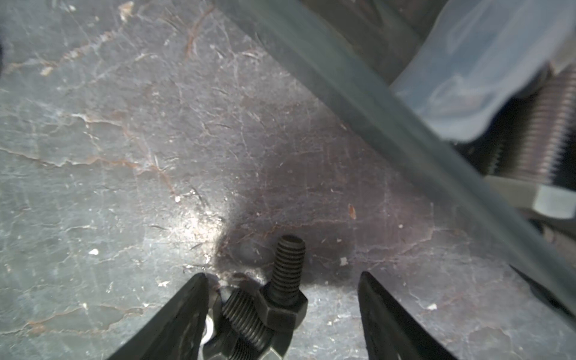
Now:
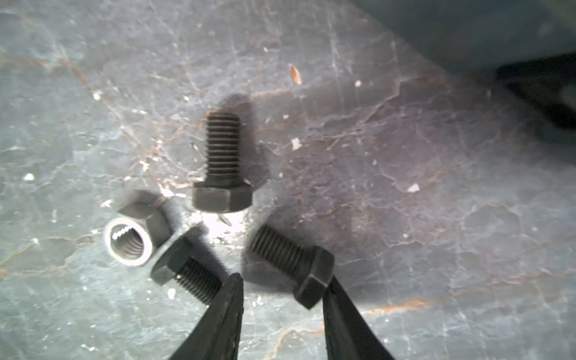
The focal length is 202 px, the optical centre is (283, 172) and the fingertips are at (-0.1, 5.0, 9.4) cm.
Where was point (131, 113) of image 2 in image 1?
[206, 217]
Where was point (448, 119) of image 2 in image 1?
[466, 262]
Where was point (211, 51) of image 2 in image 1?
[287, 184]
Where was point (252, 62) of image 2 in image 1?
[319, 197]
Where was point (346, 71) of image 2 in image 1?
[393, 216]
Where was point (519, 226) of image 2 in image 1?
[510, 345]
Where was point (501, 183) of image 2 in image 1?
[499, 312]
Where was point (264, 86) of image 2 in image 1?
[326, 216]
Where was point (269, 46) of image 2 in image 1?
[335, 189]
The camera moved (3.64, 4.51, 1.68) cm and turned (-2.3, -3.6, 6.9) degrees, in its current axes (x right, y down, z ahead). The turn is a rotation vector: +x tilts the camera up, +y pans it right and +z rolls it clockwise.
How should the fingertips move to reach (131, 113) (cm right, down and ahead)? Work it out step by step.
Match in image 1: (206, 217)
Lens distortion: small
Without the rotation = (206, 217) rotated by (2.3, 3.6, -6.9) degrees = (226, 216)
Parallax in y = 216 − 113 = 103 px
Pixels from centre = 216 − 172 = 44 px
Depth = (focal length × move down − pixels from centre × move ahead) ÷ parallax = (202 × 4.51 − 44 × 1.68) ÷ 103 = (911.02 − 73.92) ÷ 103 = 837.1 ÷ 103 = 8.1 cm
Right of the camera ≈ -6.1 cm
Down from the camera ≈ -2.2 cm
Offset = (right, down, depth) − fingertips = (-6.1, -2.2, 8.1) − (-0.1, 5.0, 9.4) = (-6.0, -7.2, -1.3) cm
If I closed now, would that point be between the fingertips? no
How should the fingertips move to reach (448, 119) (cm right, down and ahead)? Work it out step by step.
Match in image 1: (466, 262)
Lens distortion: small, but non-square pixels can throw off triangulation
Estimated depth ≈ 7.8 cm
Right of the camera = (x − centre x) × depth ÷ focal length = (448 − 283) × 7.8 ÷ 202 = 6.4 cm
Down from the camera = (y − centre y) × depth ÷ focal length = (119 − 172) × 7.8 ÷ 202 = -2.0 cm
Offset = (right, down, depth) − fingertips = (6.4, -2.0, 7.8) − (-0.1, 5.0, 9.4) = (6.5, -7.0, -1.6) cm
If I closed now, would that point be between the fingertips? no
